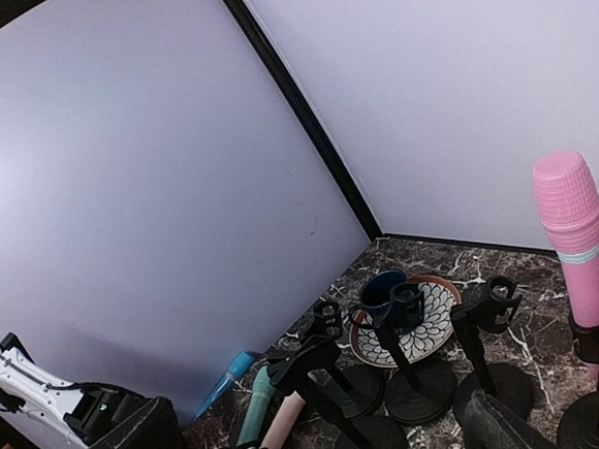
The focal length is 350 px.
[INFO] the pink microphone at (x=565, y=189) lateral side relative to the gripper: right
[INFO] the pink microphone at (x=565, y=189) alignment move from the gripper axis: right by 14.3 cm; up by 4.0 cm
